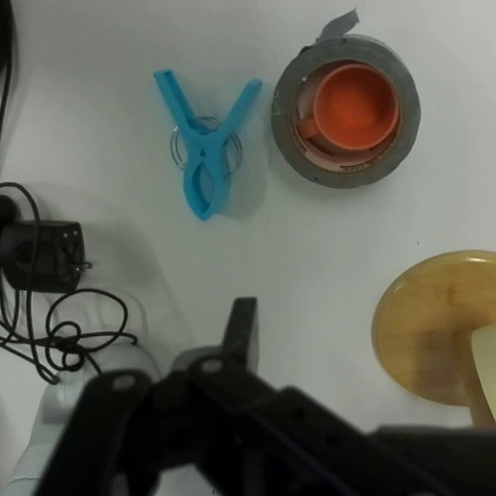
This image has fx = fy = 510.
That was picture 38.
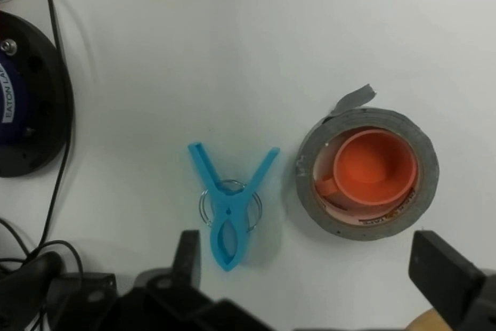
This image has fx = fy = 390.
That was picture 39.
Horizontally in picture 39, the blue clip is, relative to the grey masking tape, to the left.
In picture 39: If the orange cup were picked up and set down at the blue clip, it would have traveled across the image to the left.
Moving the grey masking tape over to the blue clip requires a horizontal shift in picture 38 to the left.
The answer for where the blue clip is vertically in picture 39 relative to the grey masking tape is down.
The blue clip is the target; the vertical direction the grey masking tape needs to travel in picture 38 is down.
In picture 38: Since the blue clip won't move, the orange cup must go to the left in the image to meet it.
